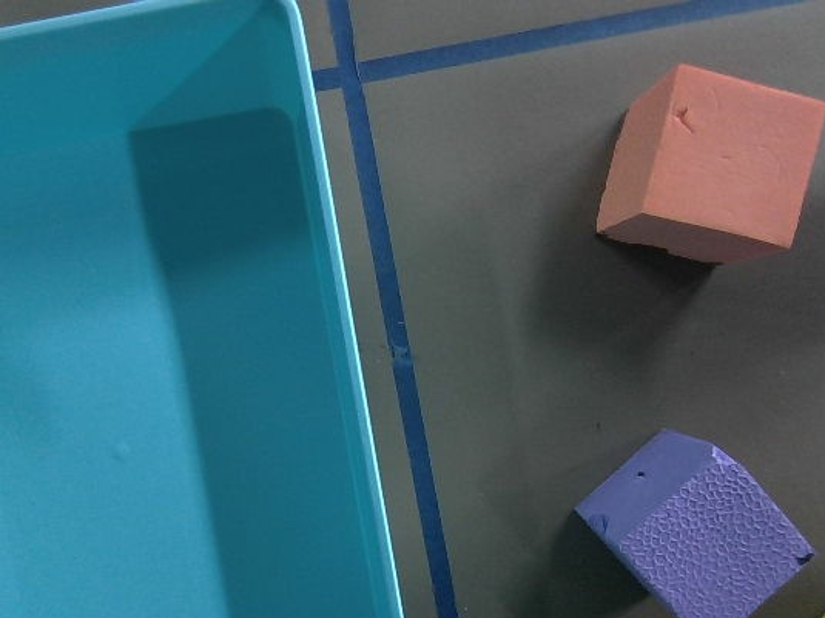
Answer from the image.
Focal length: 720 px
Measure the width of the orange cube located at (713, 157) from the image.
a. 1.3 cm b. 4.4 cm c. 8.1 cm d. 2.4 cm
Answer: c
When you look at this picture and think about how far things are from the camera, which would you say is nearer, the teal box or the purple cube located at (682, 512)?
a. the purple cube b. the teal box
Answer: a
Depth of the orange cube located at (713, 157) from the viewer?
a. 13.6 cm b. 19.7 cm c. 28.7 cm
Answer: c
